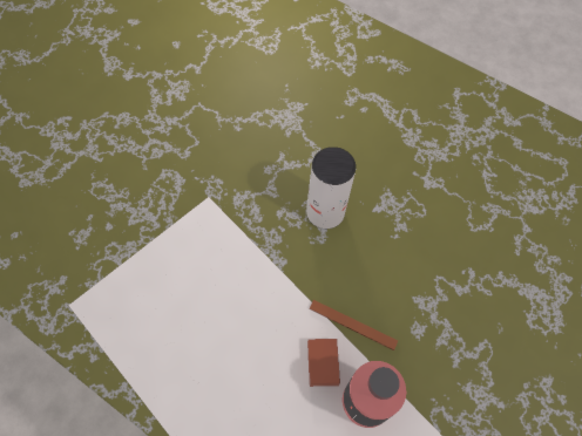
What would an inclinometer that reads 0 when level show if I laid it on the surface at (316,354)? 1 degree
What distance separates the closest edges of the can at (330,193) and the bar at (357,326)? 4.0 in
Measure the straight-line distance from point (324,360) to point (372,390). 4.9 in
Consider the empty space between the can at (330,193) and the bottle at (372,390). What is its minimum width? 7.8 in
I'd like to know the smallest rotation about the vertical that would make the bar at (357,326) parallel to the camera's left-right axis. 26 degrees
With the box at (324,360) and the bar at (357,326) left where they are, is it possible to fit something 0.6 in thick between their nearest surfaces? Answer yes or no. yes
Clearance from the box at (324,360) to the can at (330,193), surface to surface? 6.0 in
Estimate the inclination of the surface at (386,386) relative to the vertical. 90 degrees
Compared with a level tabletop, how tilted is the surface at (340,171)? 1 degree
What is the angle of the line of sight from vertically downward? 26 degrees
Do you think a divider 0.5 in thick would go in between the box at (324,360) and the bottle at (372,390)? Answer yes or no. no
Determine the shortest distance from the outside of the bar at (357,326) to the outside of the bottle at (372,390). 1.6 in
